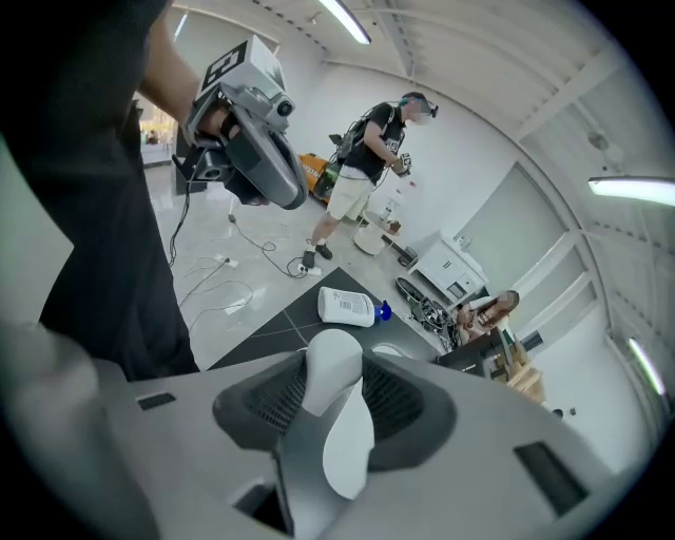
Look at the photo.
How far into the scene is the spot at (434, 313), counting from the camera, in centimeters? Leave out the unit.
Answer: 171.1
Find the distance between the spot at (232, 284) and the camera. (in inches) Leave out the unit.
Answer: 40.1
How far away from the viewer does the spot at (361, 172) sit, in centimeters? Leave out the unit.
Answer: 102.6
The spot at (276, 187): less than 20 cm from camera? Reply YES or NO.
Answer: YES
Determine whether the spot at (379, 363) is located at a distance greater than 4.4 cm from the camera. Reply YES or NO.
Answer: YES
